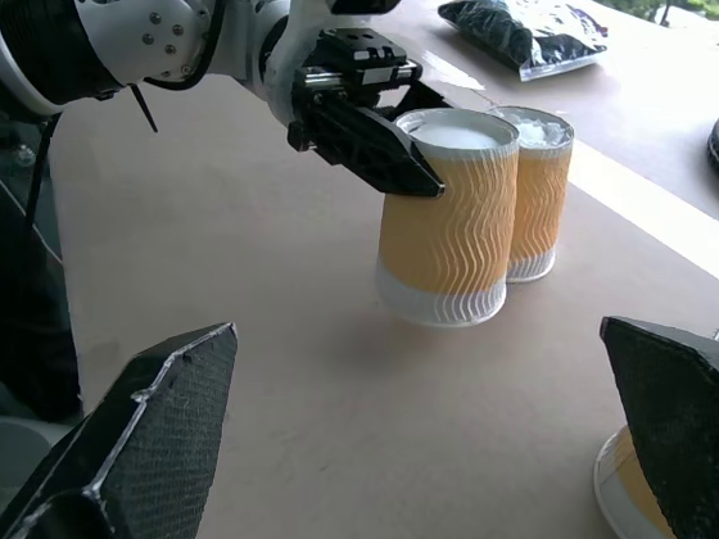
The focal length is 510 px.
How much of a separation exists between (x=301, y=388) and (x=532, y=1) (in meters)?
0.54

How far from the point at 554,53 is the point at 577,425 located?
42.9 cm

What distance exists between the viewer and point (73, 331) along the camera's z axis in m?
0.27

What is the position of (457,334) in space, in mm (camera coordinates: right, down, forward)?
(53, 35, 272)

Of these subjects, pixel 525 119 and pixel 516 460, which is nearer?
pixel 516 460

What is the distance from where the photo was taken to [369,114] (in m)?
0.24

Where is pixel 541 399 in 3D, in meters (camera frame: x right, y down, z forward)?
(0.088, 0.063, 0.241)

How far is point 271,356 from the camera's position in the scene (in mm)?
260

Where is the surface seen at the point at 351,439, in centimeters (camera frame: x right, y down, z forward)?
(-0.4, 7.7, 22.5)

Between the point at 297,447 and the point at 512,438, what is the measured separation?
9.7 centimetres

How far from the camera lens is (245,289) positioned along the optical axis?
297 mm

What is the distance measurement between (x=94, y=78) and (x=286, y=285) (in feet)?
0.53

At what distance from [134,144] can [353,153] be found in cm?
26.4

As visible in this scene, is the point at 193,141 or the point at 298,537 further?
the point at 193,141

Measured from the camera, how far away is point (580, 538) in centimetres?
19.2

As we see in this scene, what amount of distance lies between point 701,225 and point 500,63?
12.36 inches

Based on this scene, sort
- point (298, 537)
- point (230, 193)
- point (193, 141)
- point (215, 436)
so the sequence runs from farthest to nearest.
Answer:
point (193, 141)
point (230, 193)
point (298, 537)
point (215, 436)

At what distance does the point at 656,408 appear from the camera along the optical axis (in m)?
0.08

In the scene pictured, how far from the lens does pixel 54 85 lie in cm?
28.7

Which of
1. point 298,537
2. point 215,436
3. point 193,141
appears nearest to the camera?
point 215,436

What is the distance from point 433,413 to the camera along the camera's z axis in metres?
0.23

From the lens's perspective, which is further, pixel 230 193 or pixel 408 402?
pixel 230 193

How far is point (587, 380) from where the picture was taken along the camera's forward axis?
0.25m
